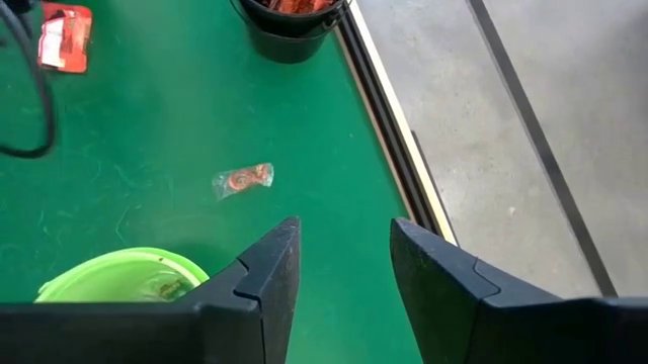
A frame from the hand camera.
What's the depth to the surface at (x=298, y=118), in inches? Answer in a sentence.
It's about 17.3 inches away.
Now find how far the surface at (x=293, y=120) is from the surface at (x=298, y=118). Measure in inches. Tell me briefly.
Around 0.3 inches, point to point.
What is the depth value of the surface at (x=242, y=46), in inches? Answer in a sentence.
It's roughly 17.7 inches from the lens.
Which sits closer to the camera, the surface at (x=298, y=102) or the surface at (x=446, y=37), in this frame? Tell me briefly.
Looks like the surface at (x=298, y=102).
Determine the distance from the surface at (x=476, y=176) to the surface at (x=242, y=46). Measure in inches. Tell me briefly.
Close to 47.7 inches.
